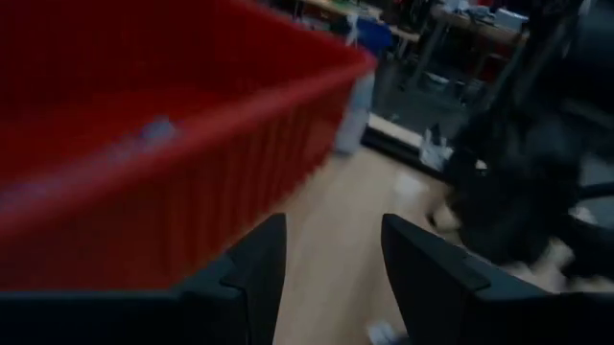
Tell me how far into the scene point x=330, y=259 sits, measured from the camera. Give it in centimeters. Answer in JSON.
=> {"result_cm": 46.7}
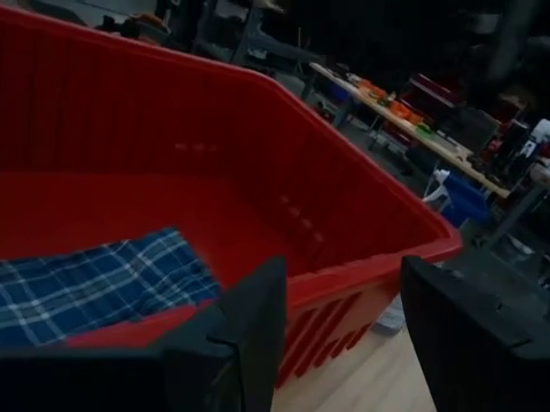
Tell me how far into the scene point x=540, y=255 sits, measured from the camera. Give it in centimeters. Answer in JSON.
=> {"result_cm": 292.6}
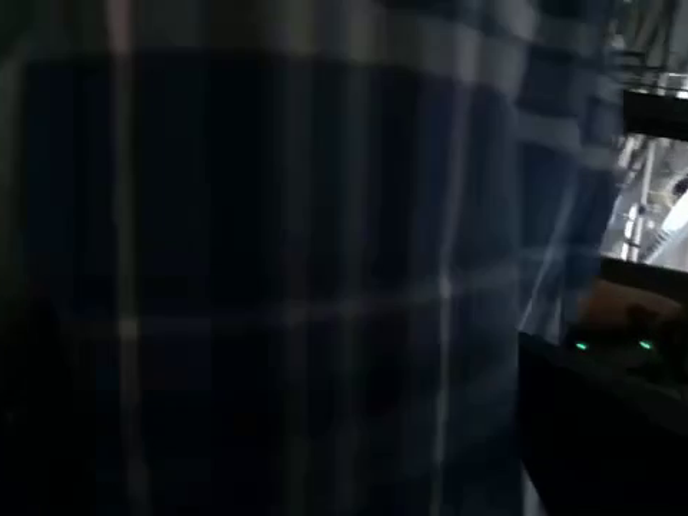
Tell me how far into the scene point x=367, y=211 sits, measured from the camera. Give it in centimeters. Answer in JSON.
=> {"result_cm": 6.6}
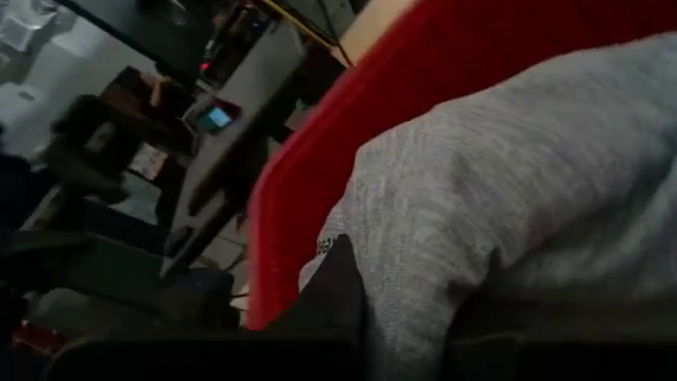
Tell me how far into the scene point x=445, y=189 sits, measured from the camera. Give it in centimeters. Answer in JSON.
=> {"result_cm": 7.6}
